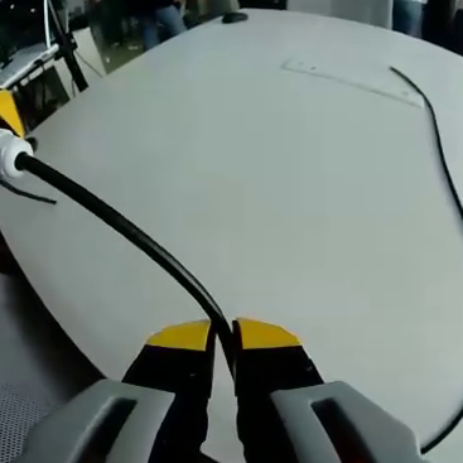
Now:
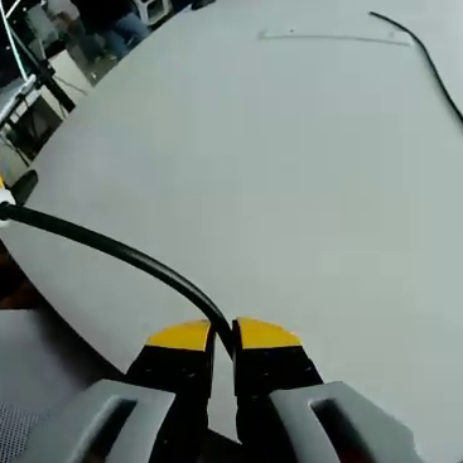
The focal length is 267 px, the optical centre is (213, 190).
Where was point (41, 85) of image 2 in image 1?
[60, 56]
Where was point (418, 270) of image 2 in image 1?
[382, 313]
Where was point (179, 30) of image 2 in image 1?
[207, 38]
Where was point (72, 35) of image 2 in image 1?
[93, 16]
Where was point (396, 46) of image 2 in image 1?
[407, 105]
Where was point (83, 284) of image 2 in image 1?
[63, 261]
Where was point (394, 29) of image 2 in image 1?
[409, 89]
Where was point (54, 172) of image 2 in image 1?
[54, 145]
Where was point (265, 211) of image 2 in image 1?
[253, 231]
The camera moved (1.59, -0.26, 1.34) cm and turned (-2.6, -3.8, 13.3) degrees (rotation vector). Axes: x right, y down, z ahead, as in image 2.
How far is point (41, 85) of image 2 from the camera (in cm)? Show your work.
Same point in image 1: (60, 56)
Lens distortion: too large to triangulate
Depth ≈ 61.1 cm
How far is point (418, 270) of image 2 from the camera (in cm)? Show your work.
Same point in image 1: (382, 313)
Lens distortion: too large to triangulate
Depth ≈ 16.2 cm
